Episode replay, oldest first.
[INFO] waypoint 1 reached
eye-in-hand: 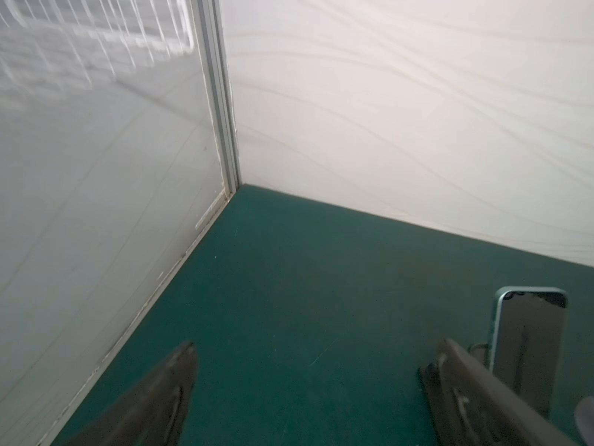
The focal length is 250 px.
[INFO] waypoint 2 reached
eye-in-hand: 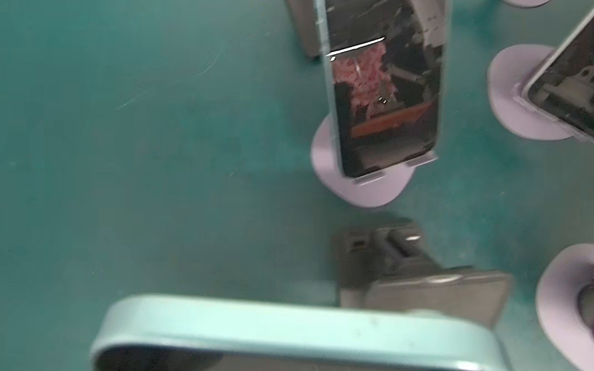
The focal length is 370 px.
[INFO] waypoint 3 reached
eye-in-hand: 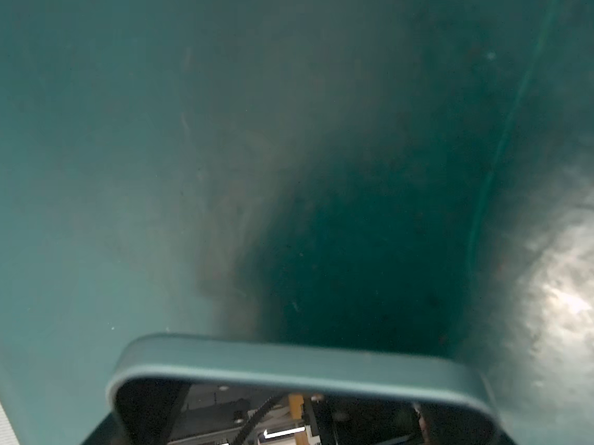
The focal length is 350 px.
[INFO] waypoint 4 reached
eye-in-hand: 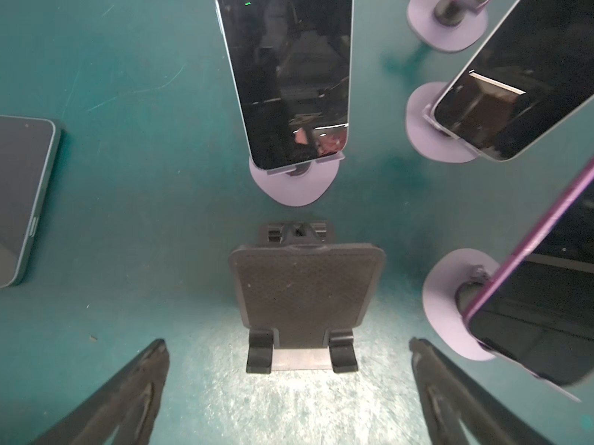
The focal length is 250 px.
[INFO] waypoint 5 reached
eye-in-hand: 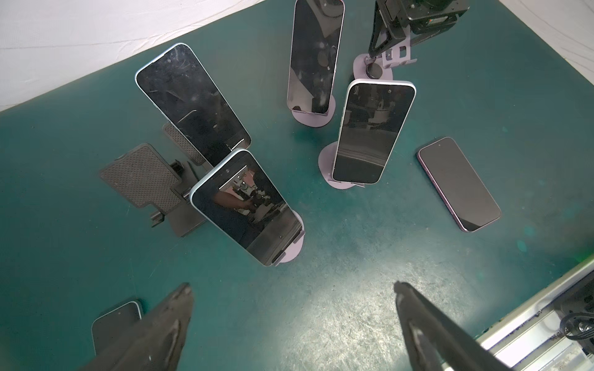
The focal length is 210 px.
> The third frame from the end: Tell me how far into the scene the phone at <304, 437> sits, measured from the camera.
9.6 centimeters.
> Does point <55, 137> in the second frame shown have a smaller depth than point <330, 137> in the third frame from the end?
No.
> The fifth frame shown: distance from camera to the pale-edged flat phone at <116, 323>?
30.6 centimeters.
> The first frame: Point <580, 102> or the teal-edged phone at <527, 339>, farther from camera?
Point <580, 102>.
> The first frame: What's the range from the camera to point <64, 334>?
31.7 centimeters.
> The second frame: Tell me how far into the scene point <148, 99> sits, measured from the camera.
31.8 centimeters.
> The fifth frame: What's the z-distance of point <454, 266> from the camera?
32.1 centimeters.
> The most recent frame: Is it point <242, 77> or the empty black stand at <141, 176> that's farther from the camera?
Point <242, 77>.
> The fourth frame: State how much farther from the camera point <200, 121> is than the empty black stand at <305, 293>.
12.0 centimeters.
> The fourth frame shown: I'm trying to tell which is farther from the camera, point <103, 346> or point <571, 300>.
Point <103, 346>.
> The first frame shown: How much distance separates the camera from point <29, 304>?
27.5 centimeters.
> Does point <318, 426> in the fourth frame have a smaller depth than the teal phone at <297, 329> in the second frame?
No.
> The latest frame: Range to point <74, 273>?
33.5 centimeters.
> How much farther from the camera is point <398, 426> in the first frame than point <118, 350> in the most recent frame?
23.6 centimeters.
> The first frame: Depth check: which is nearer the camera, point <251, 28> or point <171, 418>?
Point <171, 418>.
